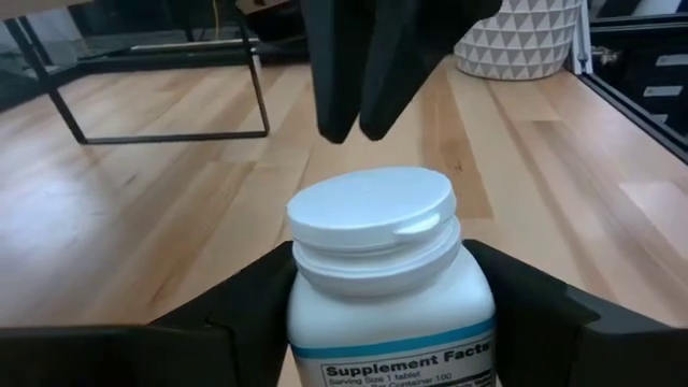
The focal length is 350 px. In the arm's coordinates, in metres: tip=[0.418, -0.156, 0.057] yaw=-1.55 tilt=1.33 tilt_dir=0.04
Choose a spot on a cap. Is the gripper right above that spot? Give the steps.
Cap: pixel (371, 208)
Going straight down, the gripper lands at: (379, 258)
Gap right in the image ≈ -0.002 m
Gap up in the image ≈ -0.019 m (measured parallel to the ground, though from here the point appears above the landing spot)
Image right, in the arm's axes = (cos(yaw), sin(yaw)) = (cos(-1.55), sin(-1.55)) = (0.021, -1.000)
Image up, in the arm's axes = (-sin(yaw), cos(yaw)) = (1.000, 0.021)
Move = gap right × image right + gap up × image up = -0.002 × (0.021, -1.000) + (-0.019) × (1.000, 0.021) = (-0.019, 0.002) m
New position = tip + move = (0.418, -0.156) + (-0.019, 0.002) = (0.399, -0.154) m
Length of the move = √((-0.019)² + 0.002²) = 0.019 m
Lined up (within 0.02 m)? 0.019 < 0.02, so yes
